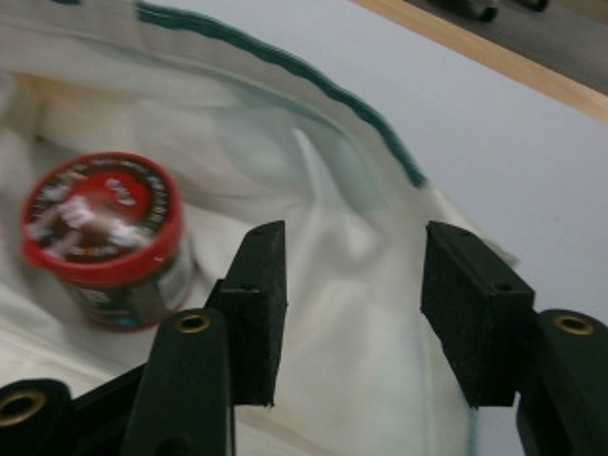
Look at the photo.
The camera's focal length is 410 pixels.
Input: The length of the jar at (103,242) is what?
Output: 9.0 cm
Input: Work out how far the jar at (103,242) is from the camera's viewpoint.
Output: 16.7 cm
